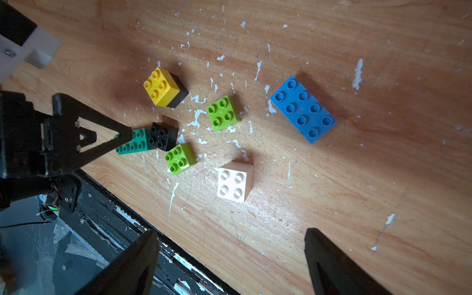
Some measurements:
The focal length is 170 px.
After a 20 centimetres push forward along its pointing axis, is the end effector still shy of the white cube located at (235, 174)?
no
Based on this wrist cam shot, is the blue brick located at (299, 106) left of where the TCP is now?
no
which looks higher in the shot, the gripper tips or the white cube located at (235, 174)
the white cube located at (235, 174)
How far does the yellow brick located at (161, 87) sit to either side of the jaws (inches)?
left by 3.5 inches
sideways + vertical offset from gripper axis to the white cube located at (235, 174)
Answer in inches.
right by 0.1 inches; down by 0.8 inches
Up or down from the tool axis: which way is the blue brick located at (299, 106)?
up
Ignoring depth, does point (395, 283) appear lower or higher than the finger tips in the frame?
lower
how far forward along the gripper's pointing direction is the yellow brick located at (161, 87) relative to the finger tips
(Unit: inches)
5.9 inches
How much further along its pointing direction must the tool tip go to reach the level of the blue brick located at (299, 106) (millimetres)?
106 millimetres
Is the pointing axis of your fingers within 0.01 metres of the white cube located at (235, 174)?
no
